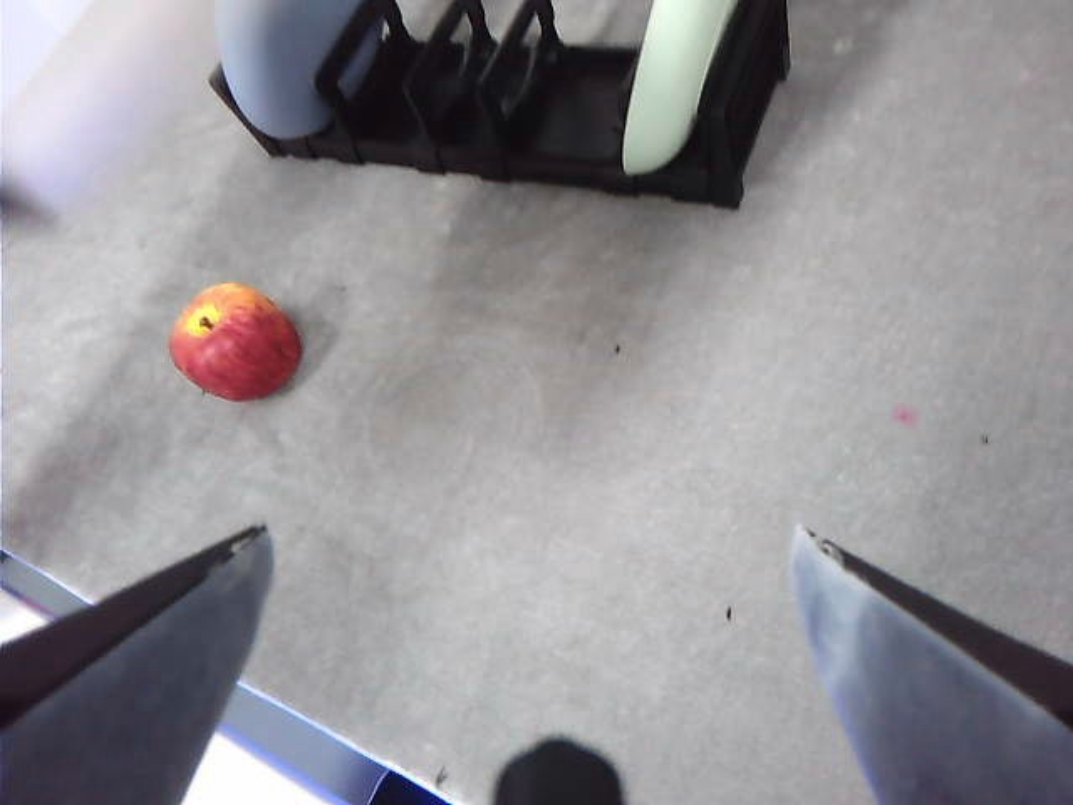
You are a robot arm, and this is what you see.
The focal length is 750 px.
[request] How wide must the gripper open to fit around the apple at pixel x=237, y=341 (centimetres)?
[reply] 7.8 cm
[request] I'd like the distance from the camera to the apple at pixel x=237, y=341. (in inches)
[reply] 18.4 in
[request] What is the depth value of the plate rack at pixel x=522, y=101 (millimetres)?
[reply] 534 mm
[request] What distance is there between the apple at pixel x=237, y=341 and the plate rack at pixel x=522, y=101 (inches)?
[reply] 10.0 in
